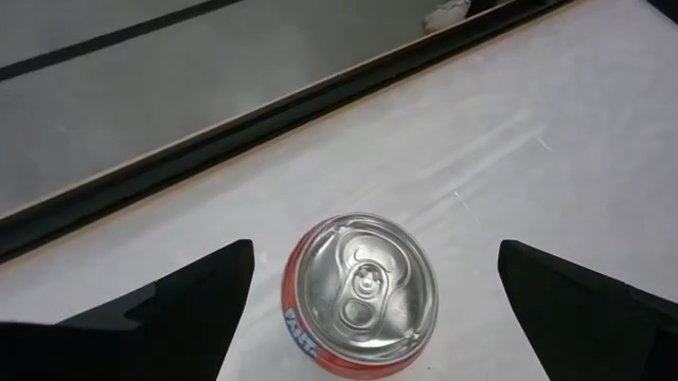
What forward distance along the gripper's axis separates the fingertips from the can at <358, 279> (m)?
0.008 m
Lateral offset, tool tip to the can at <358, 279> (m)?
0.004 m left
